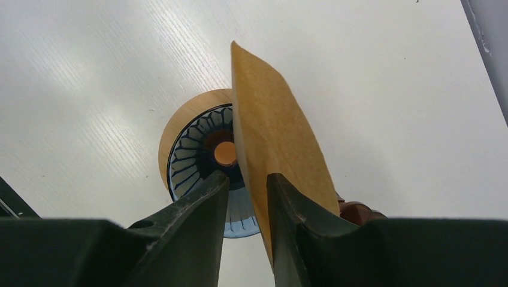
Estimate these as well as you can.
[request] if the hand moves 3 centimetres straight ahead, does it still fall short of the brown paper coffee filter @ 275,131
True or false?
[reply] false
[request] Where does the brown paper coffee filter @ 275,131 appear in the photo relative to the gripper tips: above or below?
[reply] above
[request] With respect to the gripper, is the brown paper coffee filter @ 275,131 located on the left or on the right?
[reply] right
